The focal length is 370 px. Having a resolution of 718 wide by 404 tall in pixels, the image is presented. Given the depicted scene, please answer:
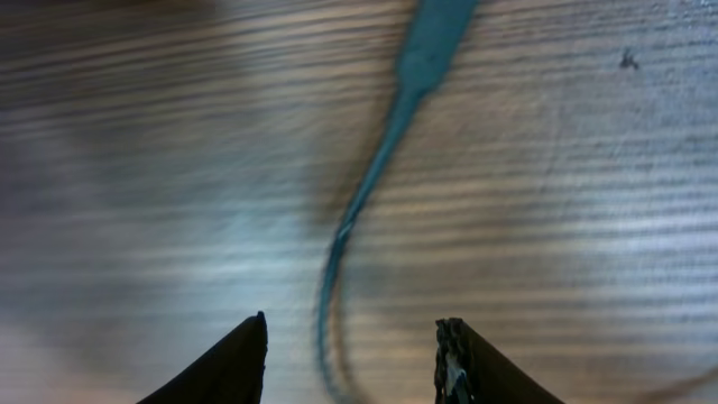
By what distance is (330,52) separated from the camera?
0.299 feet

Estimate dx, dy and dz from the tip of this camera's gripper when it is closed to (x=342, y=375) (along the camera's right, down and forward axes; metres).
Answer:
(-0.005, 0.035, 0.050)

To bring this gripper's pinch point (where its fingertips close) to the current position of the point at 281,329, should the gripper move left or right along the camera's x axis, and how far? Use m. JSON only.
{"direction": "left", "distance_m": 0.028}

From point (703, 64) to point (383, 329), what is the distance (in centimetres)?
11.6

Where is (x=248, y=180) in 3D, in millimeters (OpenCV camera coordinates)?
(-32, -6, 109)

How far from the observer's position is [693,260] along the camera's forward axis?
0.358ft

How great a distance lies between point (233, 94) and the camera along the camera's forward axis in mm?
98

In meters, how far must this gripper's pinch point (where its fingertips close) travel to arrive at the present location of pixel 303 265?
0.035

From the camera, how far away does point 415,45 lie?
0.087 meters

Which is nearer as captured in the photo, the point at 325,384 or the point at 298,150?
the point at 298,150

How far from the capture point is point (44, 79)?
101 millimetres

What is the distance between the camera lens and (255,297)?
5.13 inches

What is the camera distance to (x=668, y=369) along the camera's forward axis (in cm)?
12.9

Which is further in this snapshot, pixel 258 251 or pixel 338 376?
pixel 338 376

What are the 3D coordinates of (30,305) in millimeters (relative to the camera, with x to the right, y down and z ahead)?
(-129, 41, 143)

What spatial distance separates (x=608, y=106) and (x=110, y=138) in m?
0.138

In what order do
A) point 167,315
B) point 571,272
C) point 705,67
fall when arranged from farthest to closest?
point 167,315
point 571,272
point 705,67

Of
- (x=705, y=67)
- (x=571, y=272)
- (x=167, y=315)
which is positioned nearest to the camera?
(x=705, y=67)

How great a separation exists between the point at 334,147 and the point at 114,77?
0.063 meters

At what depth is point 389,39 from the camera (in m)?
0.089

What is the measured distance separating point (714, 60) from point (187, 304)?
170mm

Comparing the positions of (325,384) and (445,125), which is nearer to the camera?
(445,125)

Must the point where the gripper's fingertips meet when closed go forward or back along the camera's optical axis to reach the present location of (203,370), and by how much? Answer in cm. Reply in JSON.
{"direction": "back", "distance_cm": 3.1}

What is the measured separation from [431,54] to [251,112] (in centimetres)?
5.0

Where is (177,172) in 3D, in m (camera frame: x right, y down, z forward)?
(-0.054, -0.009, 0.110)

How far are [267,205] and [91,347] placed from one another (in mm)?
109

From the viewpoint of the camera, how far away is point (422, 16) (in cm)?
8.4
